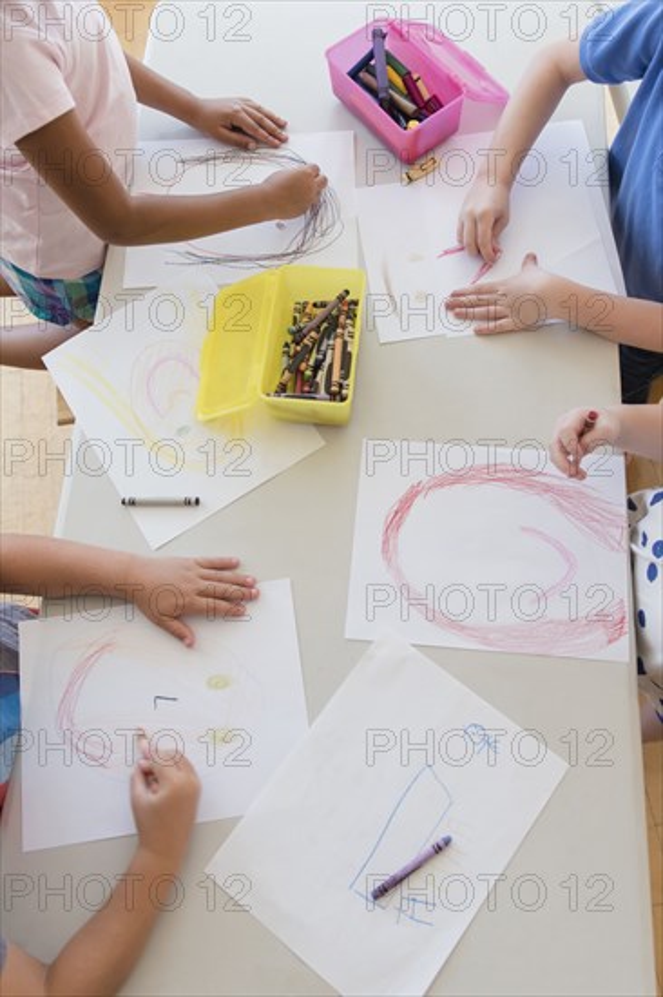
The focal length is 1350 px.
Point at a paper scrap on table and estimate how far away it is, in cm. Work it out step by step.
Location: (154, 696)
Endpoints: (24, 755), (299, 664)
Apparent span = √((299 - 24)² + (755 - 664)²) = 290 px
Physical span ≈ 26.6 cm
Distance from the camera = focal length · physical span / apparent span = 1350 · 26.6 / 290 = 123.8 cm
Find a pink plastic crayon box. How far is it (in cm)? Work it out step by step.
Location: (432, 71)
Endpoints: (326, 58), (500, 109)
Apparent span = √((500 - 326)² + (109 - 58)²) = 181 px
Physical span ≈ 20.1 cm
Distance from the camera = focal length · physical span / apparent span = 1350 · 20.1 / 181 = 149.9 cm
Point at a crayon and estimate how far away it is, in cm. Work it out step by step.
Location: (337, 350)
Endpoints: (334, 397), (345, 301)
Apparent span = √((345 - 334)² + (397 - 301)²) = 97 px
Physical span ≈ 9.7 cm
Distance from the camera = focal length · physical span / apparent span = 1350 · 9.7 / 97 = 135.0 cm
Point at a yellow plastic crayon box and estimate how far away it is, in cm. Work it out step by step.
Location: (263, 343)
Endpoints: (203, 421), (339, 269)
Apparent span = √((339 - 203)² + (421 - 269)²) = 204 px
Physical span ≈ 20.8 cm
Distance from the camera = focal length · physical span / apparent span = 1350 · 20.8 / 204 = 137.6 cm
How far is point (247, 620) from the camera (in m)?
1.268
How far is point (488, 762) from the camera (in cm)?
120.3
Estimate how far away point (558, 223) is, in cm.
144.1
